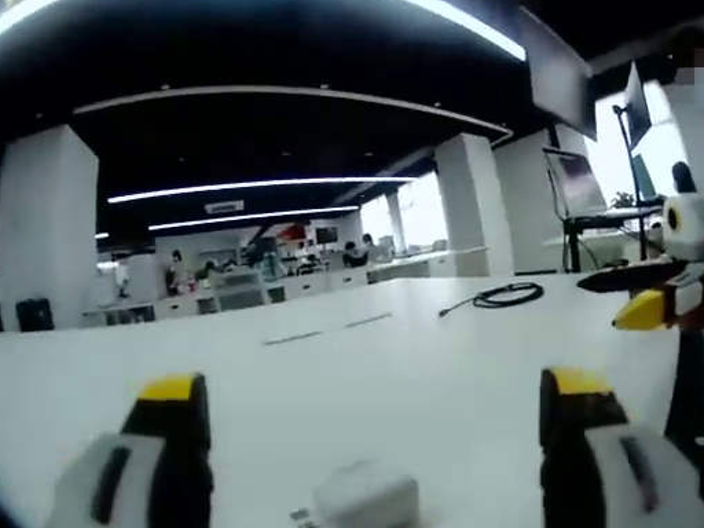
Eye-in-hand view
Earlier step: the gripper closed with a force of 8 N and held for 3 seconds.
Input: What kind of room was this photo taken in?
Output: An open-plan office or lab
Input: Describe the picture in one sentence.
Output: A gripper with two yellow-tipped black fingers is held over a white table with a coiled black cable and a blurry white object on it, with another robot gripper at the right and a large room with desks and strip lights behind.
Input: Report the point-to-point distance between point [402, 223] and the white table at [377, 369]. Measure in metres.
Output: about 6.33 m
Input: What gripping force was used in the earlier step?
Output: 8 N
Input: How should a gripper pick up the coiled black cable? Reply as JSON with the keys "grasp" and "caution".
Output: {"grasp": "close gently around several loops of the coil at once", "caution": "lift slowly so the loose end doesn't snag or the coil unwind"}
